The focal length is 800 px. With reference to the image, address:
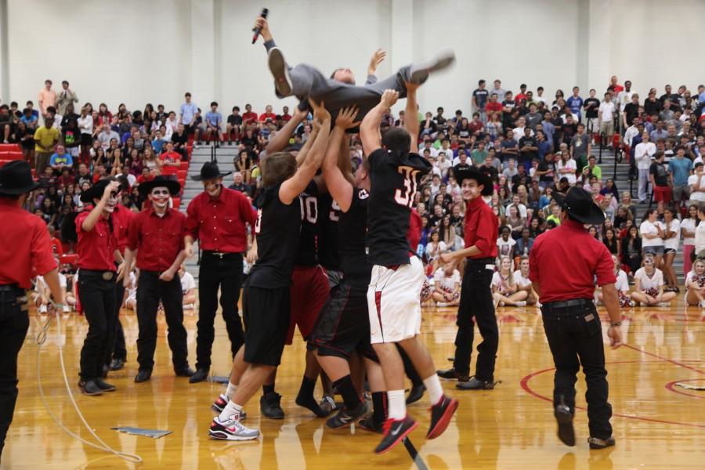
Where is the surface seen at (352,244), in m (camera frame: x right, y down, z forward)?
(0.00, 0.07, 6.02)

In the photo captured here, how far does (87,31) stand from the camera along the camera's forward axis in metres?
25.0

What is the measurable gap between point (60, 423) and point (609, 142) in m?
20.0

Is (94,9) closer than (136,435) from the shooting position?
No

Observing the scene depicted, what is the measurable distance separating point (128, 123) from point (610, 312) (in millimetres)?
19081

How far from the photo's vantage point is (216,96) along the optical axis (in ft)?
83.6

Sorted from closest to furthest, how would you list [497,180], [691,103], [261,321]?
[261,321] < [497,180] < [691,103]

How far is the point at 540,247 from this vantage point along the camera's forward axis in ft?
18.8

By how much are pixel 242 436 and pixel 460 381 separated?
104 inches

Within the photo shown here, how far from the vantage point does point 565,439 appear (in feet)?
18.0

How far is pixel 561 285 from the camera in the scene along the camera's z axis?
5566mm

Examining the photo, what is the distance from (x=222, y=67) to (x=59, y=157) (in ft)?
23.0

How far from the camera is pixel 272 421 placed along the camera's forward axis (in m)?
6.38

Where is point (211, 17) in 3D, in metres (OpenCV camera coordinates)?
(-4.44, -6.86, 25.17)

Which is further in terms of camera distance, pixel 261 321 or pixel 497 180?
pixel 497 180

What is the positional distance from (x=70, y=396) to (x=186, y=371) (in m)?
1.72

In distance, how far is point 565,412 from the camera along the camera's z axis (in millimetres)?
5434

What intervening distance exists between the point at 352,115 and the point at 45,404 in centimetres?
322

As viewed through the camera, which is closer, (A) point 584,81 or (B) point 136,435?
(B) point 136,435

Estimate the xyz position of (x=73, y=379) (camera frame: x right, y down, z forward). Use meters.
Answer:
(-2.82, 1.46, 8.06)

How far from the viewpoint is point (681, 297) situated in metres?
15.5

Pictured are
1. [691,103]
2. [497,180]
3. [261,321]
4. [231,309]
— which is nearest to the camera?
[261,321]

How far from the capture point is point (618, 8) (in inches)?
1019
